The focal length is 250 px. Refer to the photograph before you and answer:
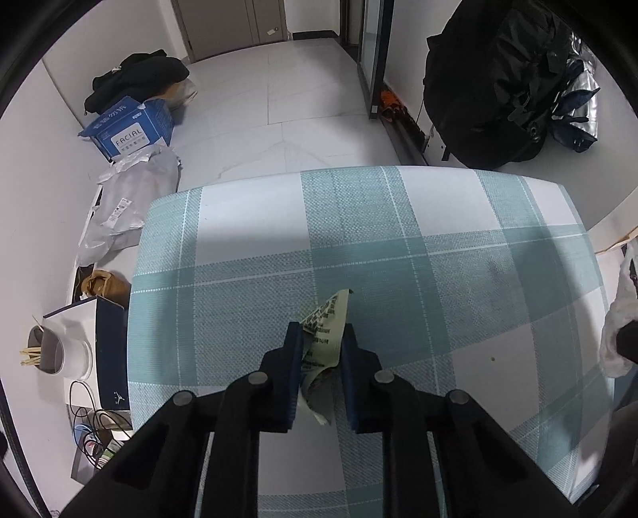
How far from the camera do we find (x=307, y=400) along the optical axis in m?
0.108

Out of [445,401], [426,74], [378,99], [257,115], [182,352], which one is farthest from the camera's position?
[257,115]

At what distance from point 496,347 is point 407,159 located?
28.81 inches

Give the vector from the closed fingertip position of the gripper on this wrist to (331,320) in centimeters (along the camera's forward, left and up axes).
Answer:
(-2.0, -0.6, 1.3)

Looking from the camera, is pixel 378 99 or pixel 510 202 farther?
pixel 378 99

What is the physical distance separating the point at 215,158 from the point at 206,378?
836mm

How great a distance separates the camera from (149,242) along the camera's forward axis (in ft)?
0.478

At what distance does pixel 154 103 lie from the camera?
626 mm

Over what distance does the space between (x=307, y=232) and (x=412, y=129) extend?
2.615 feet

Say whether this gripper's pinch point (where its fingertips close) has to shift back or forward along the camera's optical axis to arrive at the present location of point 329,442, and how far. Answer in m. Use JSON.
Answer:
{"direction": "back", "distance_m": 0.026}

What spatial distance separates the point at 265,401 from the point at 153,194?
0.714 m

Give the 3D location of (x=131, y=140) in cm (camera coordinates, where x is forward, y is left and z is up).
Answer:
(66.1, 74.7, 52.8)

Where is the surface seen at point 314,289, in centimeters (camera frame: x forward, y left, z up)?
(13.3, 0.2, -0.9)

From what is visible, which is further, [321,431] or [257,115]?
[257,115]

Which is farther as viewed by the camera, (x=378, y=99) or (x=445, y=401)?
(x=378, y=99)

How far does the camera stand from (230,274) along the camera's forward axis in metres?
0.136

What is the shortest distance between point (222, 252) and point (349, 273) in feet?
0.253

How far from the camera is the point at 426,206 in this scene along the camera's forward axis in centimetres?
15.0

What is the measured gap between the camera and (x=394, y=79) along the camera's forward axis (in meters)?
0.711

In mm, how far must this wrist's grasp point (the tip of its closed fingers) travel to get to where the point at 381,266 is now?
53

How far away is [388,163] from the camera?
0.711 meters

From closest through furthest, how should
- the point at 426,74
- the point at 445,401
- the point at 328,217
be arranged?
the point at 445,401, the point at 328,217, the point at 426,74

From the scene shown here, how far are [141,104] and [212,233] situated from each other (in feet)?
2.978

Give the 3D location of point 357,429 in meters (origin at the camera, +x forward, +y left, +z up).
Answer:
(0.064, -0.012, -0.049)

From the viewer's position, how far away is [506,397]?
10.5 centimetres

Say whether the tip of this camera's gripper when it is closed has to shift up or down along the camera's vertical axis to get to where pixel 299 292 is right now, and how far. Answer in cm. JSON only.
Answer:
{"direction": "up", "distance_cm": 2.4}

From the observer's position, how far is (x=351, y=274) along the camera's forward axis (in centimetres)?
13.5
